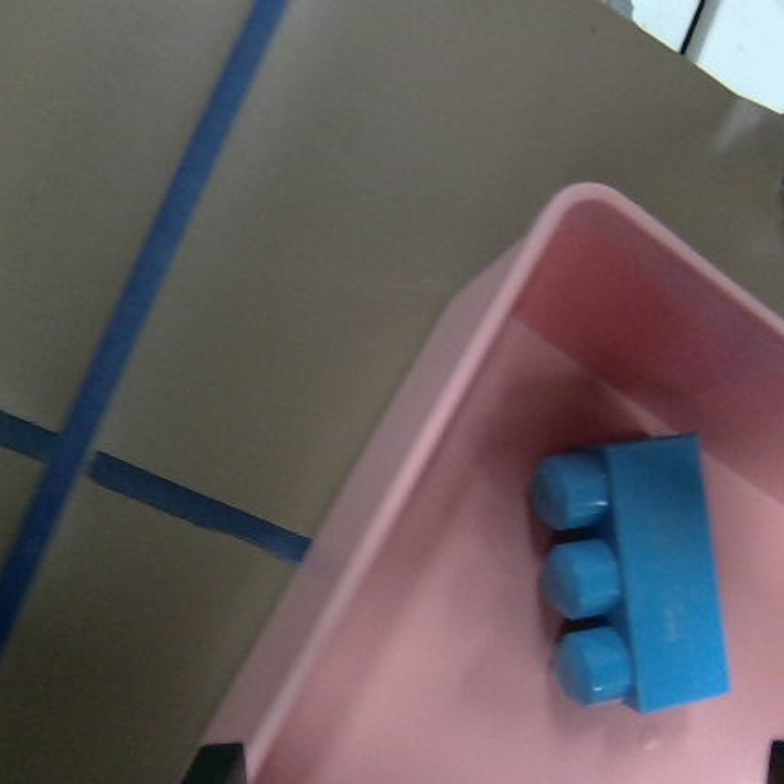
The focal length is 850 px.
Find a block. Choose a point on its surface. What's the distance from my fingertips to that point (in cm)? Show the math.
Where the fingertips would meet: pixel (510, 750), depth ~ 16.0 cm
Block: pixel (630, 575), depth ~ 30.7 cm
Forward = object depth - fingertip depth = 30.7 - 16.0 = 14.7 cm
Right of the fingertips ~ 5.4 cm
Down from the fingertips ~ -1.0 cm
Distance = sqrt(forward**2 + right**2 + down**2) = sqrt(14.7**2 + 5.4**2 + (-1.0)**2) = 15.7 cm
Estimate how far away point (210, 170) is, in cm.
29.2
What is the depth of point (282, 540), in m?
0.302
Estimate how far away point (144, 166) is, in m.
0.286
